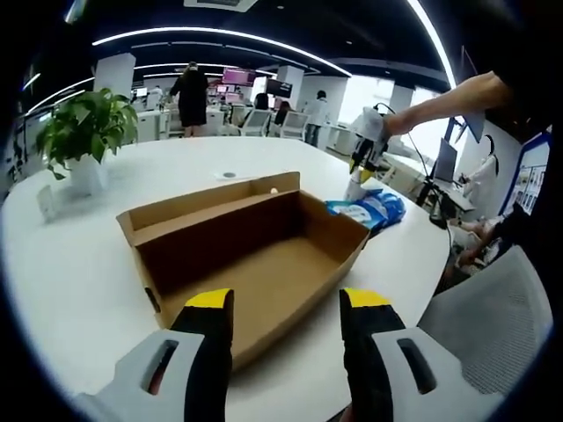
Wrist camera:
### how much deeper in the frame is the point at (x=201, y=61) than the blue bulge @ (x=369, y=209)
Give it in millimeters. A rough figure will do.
3655

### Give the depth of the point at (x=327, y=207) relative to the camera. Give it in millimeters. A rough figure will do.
313

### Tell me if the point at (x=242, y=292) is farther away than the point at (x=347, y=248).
No

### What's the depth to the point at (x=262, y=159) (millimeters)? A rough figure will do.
738

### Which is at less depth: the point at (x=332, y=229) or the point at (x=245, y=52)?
point at (x=332, y=229)

